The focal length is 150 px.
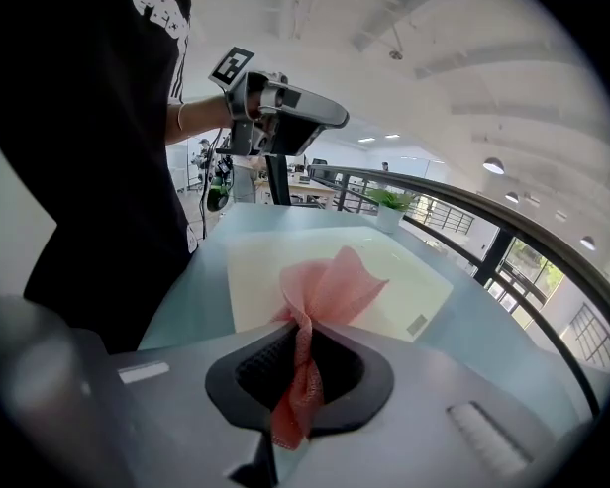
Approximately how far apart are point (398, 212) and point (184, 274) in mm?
631

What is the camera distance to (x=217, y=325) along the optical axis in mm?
142

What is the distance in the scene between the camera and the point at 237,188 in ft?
3.953

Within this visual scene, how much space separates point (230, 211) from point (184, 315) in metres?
0.417

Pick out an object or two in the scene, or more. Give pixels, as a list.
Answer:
- board (401, 275)
- cloth (332, 285)

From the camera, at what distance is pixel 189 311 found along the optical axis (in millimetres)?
147

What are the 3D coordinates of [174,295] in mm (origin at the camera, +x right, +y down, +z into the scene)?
(-178, 71, 159)

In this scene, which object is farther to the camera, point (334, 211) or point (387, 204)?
point (334, 211)

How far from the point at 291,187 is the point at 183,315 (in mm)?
1336

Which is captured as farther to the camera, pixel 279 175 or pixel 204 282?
pixel 279 175

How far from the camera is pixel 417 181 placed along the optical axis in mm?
658

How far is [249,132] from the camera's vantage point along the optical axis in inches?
6.72

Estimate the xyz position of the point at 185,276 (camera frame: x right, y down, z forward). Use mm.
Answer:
(-187, 51, 194)

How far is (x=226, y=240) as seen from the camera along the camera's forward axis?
12.29 inches

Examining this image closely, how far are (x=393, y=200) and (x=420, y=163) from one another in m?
6.339

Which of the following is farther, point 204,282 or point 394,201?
point 394,201

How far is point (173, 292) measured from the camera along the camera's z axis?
16.3 centimetres

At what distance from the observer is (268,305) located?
16.8cm
